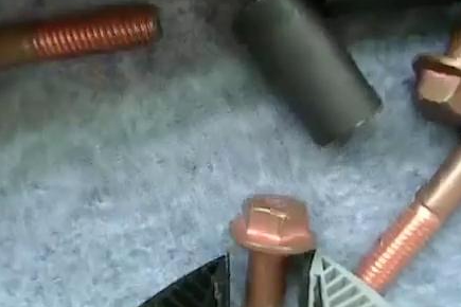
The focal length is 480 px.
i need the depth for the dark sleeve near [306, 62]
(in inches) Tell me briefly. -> The camera sees the dark sleeve near [306, 62] at a depth of 3.6 in.
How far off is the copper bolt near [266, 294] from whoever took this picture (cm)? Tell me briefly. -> Along the camera's viewing axis, the copper bolt near [266, 294] is 11.0 cm out.
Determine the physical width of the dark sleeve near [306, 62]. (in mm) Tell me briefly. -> From the image, the width of the dark sleeve near [306, 62] is estimated at 16 mm.
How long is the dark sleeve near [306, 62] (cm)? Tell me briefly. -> Judging from the image, the dark sleeve near [306, 62] is about 3.1 cm long.
